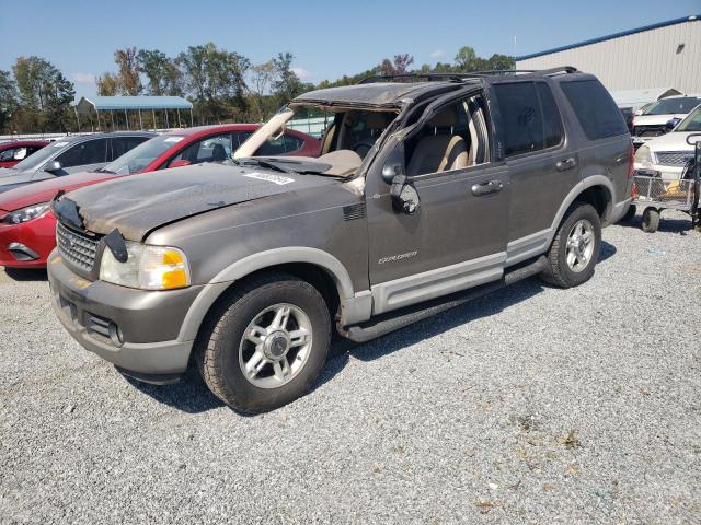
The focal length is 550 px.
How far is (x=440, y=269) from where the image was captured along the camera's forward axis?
3.99 meters

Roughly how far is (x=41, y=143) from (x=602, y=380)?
13.2 metres

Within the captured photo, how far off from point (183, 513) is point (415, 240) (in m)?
2.18

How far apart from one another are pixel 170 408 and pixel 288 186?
1.59 metres

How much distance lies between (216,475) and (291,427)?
21.7 inches

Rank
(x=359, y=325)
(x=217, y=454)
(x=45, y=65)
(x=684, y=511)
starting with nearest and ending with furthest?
(x=684, y=511), (x=217, y=454), (x=359, y=325), (x=45, y=65)

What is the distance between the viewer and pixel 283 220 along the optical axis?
127 inches

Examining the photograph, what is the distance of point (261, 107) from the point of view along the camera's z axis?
50344 millimetres

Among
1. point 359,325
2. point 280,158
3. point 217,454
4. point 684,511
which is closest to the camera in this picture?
point 684,511

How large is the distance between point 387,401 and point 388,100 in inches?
82.6

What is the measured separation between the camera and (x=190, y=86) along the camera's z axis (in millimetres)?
54625

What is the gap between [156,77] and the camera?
55438 mm

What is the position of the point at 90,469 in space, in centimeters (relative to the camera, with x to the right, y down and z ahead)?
(-136, 109, 288)

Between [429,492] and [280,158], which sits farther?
[280,158]

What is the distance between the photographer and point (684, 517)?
2.44m

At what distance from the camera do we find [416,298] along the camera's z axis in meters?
3.91

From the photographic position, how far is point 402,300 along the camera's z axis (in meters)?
3.83

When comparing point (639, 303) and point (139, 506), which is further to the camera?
point (639, 303)

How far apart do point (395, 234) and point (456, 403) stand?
1148 mm

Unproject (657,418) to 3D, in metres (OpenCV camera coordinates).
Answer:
(1.79, 0.91, 3.20)

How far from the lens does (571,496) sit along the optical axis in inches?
103

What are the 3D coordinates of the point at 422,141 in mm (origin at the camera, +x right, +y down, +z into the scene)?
(569, -961, 4371)

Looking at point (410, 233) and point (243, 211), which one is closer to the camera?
point (243, 211)
